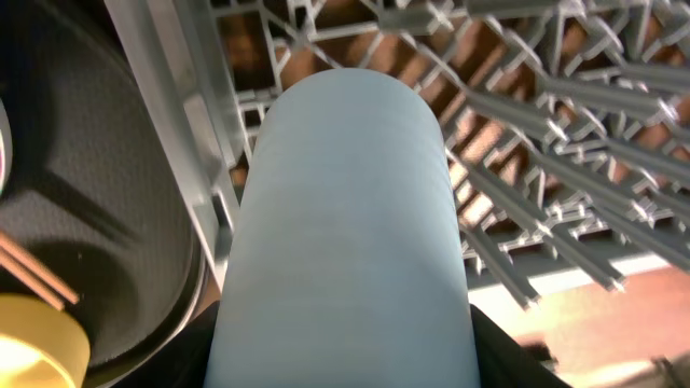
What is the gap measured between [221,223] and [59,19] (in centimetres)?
15.1

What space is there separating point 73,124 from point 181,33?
0.127 meters

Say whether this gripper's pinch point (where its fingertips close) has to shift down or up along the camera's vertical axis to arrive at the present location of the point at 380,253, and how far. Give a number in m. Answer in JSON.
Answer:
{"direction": "up", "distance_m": 0.023}

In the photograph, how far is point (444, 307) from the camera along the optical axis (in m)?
0.070

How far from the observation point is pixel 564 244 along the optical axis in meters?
0.239

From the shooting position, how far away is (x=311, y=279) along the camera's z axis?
0.066 meters

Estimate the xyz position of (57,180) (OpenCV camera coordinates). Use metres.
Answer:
(-0.188, -0.008, 0.230)

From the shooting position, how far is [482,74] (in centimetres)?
23.1

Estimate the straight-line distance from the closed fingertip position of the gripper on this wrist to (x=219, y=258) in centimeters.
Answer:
8.1

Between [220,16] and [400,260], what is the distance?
0.184 metres

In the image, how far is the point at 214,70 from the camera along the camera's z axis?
174 millimetres

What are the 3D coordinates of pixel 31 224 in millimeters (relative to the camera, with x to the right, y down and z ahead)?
(-215, 22, 240)

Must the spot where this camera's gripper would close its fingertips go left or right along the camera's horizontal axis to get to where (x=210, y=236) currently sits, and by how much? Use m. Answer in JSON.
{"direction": "left", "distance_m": 0.057}

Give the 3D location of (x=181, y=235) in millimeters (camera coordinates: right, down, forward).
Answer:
(-119, 32, 258)

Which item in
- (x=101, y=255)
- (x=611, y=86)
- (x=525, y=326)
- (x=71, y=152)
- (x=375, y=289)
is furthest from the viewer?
(x=525, y=326)

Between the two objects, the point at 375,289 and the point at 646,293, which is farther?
the point at 646,293

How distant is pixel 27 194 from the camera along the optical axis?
231 mm

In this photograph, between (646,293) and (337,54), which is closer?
(337,54)

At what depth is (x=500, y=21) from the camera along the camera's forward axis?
0.212 metres

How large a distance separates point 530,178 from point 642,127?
0.085 m

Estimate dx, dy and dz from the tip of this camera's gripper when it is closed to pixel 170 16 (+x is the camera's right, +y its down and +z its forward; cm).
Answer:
(-6.8, -10.5, 4.3)

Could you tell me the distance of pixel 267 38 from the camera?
0.636 ft

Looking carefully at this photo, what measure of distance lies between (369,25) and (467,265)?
20.2 cm

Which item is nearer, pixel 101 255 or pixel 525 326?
pixel 101 255

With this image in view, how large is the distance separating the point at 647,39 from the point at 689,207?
0.134 metres

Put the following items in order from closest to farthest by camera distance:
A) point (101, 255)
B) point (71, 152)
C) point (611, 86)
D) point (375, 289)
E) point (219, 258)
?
point (375, 289)
point (219, 258)
point (611, 86)
point (71, 152)
point (101, 255)

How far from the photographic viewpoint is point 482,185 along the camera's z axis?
228mm
